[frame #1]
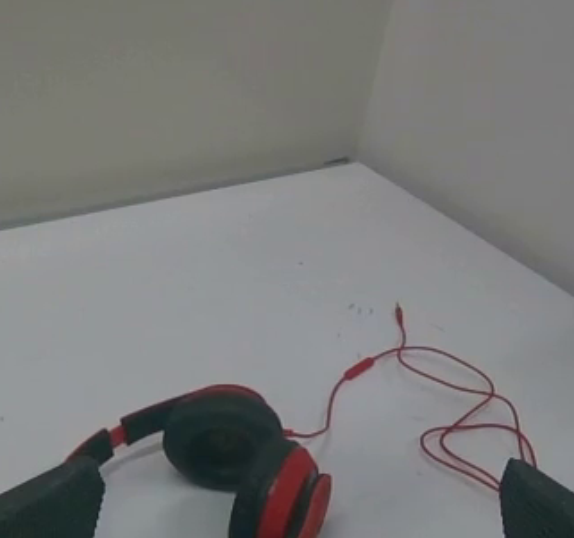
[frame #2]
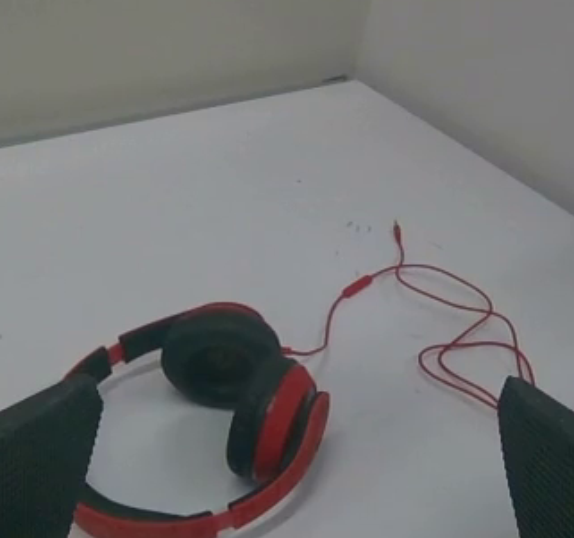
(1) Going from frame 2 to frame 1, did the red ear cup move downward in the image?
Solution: yes
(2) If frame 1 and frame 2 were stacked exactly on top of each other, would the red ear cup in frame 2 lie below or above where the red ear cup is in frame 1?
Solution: above
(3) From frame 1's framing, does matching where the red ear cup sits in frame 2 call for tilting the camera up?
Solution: no
